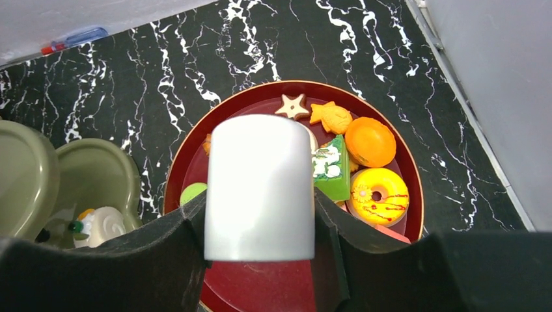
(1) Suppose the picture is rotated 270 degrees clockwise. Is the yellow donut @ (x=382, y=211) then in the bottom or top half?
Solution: top
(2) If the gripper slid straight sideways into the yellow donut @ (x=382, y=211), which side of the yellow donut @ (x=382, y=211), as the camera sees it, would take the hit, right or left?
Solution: left
